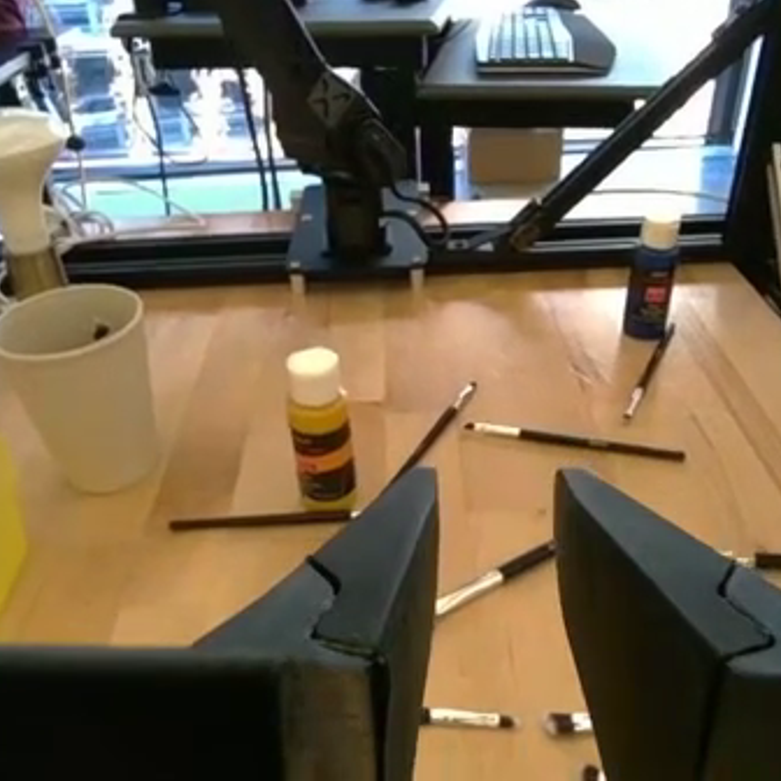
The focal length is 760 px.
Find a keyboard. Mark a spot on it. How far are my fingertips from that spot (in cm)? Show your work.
Where the fingertips would meet: pixel (492, 501), depth ~ 11.0 cm
Keyboard: pixel (538, 40), depth ~ 114.2 cm
Ahead = object depth - fingertip depth = 114.2 - 11.0 = 103.2 cm
Right of the fingertips ~ 16.5 cm
Down from the fingertips ~ -52.0 cm
Distance = sqrt(ahead**2 + right**2 + down**2) = sqrt(103.2**2 + 16.5**2 + (-52.0)**2) = 116.7 cm
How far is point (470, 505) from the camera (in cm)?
44.9
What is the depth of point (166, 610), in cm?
39.0
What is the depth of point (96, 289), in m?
0.454
